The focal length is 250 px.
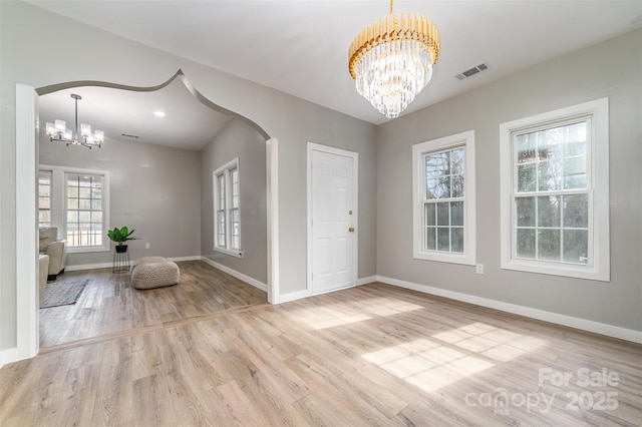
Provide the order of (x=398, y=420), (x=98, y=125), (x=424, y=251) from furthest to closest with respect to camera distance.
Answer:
(x=98, y=125)
(x=424, y=251)
(x=398, y=420)

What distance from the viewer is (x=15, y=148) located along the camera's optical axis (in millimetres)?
1935

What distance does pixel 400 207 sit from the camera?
414cm

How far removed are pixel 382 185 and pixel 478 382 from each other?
319 centimetres

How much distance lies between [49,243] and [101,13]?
4.40 m

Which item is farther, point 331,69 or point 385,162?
point 385,162

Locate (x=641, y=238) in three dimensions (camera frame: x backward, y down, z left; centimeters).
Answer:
(-221, 21, -280)

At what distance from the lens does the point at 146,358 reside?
6.54ft

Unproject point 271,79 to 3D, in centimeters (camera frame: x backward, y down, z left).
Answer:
(-312, -165, 61)

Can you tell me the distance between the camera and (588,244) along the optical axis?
250cm

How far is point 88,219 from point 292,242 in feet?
17.5

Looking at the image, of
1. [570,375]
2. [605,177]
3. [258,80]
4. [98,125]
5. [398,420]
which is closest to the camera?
[398,420]

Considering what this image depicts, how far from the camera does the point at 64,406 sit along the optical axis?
1.48 metres

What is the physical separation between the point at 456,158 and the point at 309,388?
10.9ft

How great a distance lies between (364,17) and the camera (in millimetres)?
2119

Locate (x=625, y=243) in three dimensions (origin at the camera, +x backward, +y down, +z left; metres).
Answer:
(-2.29, 0.27, -2.75)

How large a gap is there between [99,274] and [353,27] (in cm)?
629

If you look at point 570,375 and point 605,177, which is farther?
point 605,177

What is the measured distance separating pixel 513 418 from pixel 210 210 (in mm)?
6284

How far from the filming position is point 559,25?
2.21m

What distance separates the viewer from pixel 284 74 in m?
3.01

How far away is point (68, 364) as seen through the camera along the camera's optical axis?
1.91 metres

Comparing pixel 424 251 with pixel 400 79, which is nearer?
pixel 400 79
